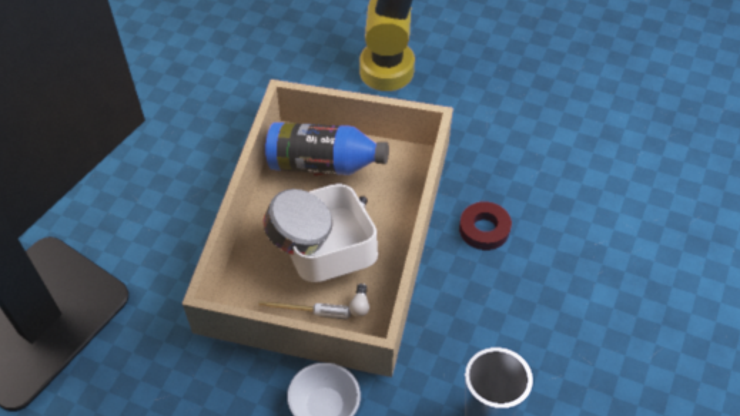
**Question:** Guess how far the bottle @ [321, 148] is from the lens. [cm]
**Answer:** 118.8 centimeters

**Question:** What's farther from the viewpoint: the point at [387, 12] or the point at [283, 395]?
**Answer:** the point at [387, 12]

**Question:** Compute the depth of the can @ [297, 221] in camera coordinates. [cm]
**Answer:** 109.9 centimeters

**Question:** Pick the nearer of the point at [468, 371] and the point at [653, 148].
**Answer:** the point at [468, 371]

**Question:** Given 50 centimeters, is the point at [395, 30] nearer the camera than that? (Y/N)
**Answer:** N

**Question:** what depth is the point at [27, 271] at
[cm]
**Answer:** 101.3 centimeters

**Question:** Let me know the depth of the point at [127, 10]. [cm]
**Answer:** 146.8 centimeters

